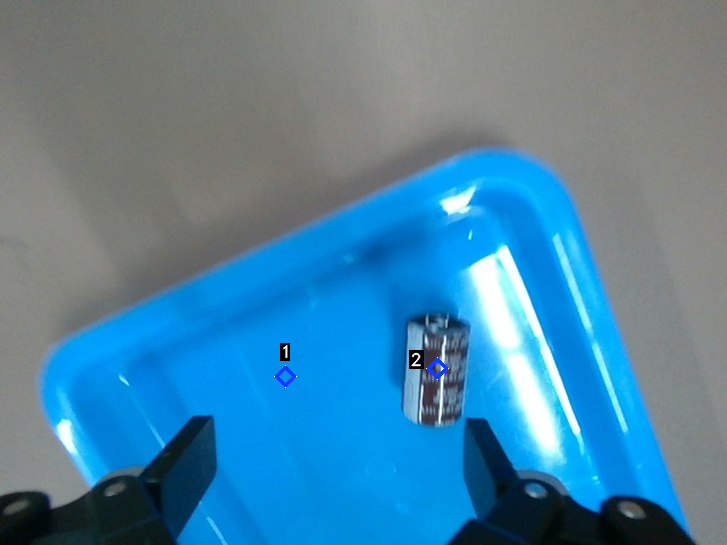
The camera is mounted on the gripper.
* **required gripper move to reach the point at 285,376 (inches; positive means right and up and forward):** -1, 0, 3
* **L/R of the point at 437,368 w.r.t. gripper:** right
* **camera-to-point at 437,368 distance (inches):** 8
